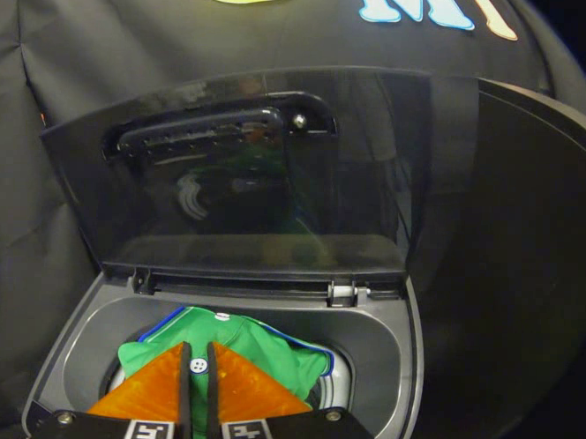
[request] Okay, point (234, 402) versus the lid at (241, 178): which one's closer to the camera?
[reply] point (234, 402)
[request] Okay, point (368, 137) versus point (210, 75): which one's closer to the camera?
[reply] point (368, 137)
[request] Okay, point (190, 146) versus point (19, 70): which one's closer to the camera?
[reply] point (190, 146)
[request] Okay, point (114, 195) versus point (128, 83): which one's closer to the camera?
[reply] point (114, 195)
